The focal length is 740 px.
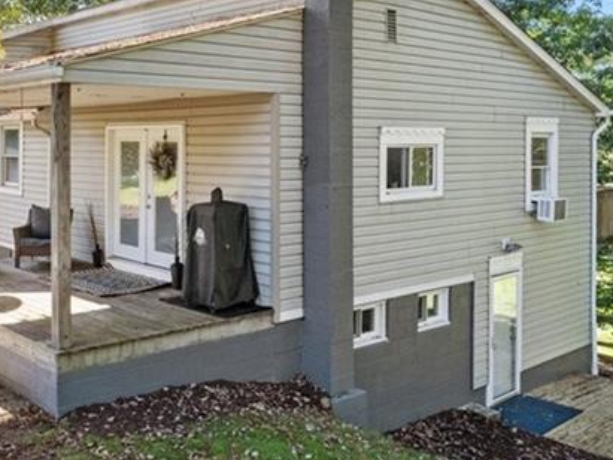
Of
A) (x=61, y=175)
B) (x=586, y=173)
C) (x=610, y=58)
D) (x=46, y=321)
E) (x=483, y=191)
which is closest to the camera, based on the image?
(x=61, y=175)

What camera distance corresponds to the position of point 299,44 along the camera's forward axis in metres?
9.14

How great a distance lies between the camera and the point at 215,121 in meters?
9.73

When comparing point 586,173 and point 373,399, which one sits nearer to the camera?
point 373,399

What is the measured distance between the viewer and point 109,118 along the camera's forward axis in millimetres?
11218

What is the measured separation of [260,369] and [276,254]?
1393 mm

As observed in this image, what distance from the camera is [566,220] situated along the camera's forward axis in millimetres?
14906

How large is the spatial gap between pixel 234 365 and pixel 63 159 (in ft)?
10.7

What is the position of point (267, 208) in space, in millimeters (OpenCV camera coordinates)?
(-524, -271, 9194)

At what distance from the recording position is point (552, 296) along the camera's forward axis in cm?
1464

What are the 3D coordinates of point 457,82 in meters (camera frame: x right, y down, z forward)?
(2.18, -2.24, 11.89)

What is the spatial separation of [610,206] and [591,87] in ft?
10.8

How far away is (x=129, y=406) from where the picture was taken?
7430 millimetres

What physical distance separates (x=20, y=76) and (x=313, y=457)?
182 inches

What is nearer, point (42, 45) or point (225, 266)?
point (225, 266)

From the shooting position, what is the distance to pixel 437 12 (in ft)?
37.4

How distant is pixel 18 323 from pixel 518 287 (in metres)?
8.76

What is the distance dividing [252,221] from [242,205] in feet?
0.86

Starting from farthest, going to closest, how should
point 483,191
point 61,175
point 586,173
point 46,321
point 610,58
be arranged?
point 610,58
point 586,173
point 483,191
point 46,321
point 61,175

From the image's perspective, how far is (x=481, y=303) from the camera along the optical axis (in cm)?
1273

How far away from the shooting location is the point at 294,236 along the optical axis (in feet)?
30.3

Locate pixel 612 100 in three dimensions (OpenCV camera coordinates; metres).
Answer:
(6.51, -2.86, 17.88)

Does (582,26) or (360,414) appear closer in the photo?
(360,414)
